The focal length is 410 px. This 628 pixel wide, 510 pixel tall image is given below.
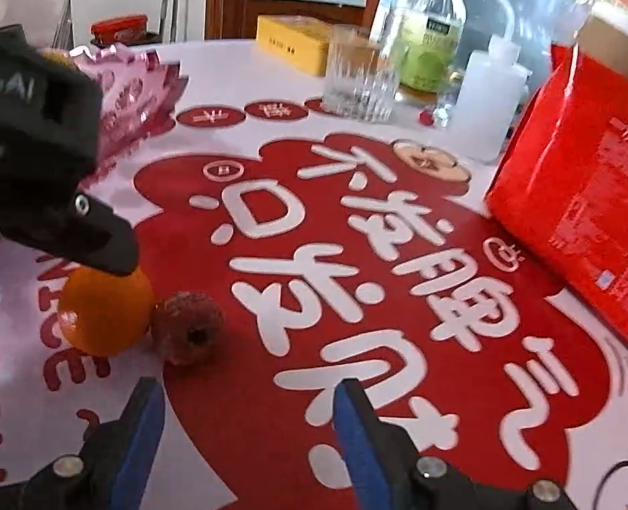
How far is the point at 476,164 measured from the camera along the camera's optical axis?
395mm

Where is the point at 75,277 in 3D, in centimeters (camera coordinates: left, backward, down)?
(9.9, -15.0, 0.9)

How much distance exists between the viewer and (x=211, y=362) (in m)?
0.177

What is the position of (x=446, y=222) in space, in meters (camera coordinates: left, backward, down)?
(-0.100, -0.300, -0.025)

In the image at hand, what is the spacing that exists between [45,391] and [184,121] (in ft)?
0.905

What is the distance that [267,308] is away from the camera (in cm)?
20.7

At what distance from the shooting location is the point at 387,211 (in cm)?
29.3

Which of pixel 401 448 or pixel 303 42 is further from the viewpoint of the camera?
pixel 303 42

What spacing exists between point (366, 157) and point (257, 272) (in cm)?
17.7

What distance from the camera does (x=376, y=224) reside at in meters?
0.279

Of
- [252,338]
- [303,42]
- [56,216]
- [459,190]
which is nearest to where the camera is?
[56,216]

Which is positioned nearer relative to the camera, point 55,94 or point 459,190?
point 55,94

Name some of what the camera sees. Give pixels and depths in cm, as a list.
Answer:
- small reddish-brown fruit [188,330]: 16.0 cm

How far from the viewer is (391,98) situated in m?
0.404

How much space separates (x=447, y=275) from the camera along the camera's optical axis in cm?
25.5

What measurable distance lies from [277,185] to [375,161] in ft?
0.335

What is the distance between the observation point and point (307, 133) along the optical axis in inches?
14.47

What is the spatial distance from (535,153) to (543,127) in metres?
0.021
